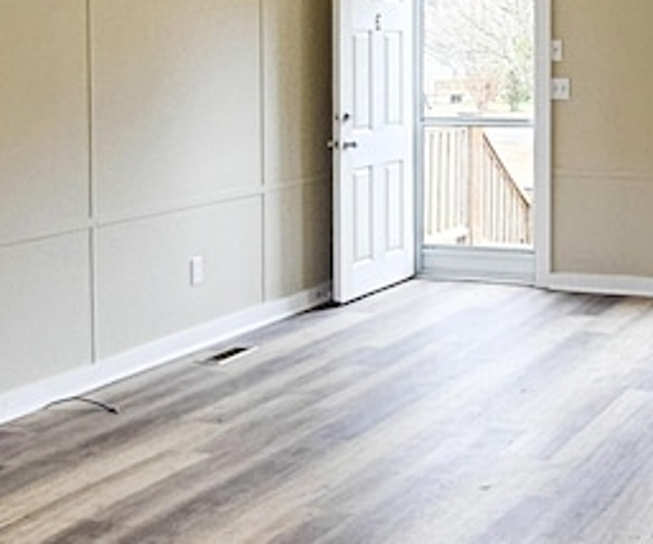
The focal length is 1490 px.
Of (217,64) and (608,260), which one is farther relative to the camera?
(608,260)

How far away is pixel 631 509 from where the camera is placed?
4.30 m

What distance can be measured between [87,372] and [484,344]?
1.89m

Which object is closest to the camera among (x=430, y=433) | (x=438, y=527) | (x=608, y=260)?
(x=438, y=527)

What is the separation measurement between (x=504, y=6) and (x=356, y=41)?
50.9 inches

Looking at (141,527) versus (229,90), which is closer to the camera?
(141,527)

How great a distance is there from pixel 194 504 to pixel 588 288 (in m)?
4.57

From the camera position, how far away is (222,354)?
6.73 m

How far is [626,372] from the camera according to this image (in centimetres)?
623

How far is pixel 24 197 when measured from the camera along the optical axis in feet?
18.4

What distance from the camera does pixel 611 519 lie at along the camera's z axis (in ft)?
13.8

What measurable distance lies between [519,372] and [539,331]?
1000 millimetres

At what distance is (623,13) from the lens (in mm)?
8282

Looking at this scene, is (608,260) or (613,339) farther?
(608,260)

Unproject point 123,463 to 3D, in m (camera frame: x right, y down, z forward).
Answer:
(-0.66, 0.63, 4.93)

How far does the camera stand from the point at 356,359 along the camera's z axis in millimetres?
6602

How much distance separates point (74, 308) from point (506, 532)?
246 centimetres

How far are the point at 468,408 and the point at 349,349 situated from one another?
4.19 ft

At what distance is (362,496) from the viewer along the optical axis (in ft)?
14.8

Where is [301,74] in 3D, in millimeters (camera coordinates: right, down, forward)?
(-129, -1035, 7867)

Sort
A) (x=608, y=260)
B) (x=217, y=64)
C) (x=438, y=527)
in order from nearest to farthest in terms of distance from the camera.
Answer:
(x=438, y=527) → (x=217, y=64) → (x=608, y=260)

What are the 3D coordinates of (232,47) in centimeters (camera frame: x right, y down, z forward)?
(-44, -107, 712)

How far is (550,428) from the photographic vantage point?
5.30 m
